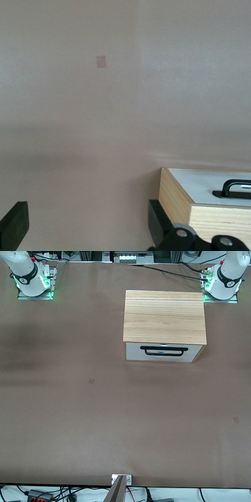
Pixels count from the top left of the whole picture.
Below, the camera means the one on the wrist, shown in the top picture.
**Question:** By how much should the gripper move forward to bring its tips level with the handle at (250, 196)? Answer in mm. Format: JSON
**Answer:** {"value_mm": 234}

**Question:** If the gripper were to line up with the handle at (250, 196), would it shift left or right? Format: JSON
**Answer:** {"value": "right"}

